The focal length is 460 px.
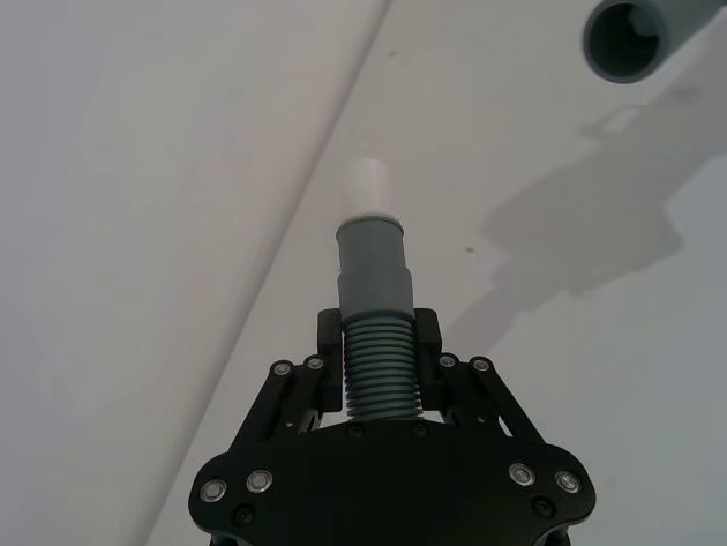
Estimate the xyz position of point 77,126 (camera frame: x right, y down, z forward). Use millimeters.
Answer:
(-160, -82, 251)

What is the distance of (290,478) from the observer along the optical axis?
99 millimetres

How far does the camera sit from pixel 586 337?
0.822 feet

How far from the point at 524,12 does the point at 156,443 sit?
20.74 inches

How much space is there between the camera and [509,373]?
0.250m

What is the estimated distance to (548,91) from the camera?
0.389 m

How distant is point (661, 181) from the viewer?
0.299 metres

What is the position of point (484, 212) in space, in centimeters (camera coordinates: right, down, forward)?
(8.7, -4.3, 32.7)

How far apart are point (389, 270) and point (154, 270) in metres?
0.215

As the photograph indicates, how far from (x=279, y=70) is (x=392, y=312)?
350 mm

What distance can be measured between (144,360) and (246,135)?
20.2 centimetres

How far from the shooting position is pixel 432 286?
11.79 inches

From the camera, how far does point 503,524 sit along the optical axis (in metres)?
0.089

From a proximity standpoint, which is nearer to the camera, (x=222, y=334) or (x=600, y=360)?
(x=600, y=360)

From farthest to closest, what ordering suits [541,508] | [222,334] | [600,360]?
[222,334], [600,360], [541,508]

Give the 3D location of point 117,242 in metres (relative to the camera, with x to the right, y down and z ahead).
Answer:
(-0.151, -0.018, 0.277)

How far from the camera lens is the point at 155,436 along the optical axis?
0.975 ft

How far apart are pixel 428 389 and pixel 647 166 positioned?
271mm

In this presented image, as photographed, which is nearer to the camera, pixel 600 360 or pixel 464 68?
pixel 600 360

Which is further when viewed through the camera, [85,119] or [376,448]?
[85,119]

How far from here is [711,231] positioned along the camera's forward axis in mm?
267

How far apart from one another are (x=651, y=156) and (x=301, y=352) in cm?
27.5

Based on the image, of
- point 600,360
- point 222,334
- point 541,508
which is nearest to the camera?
point 541,508
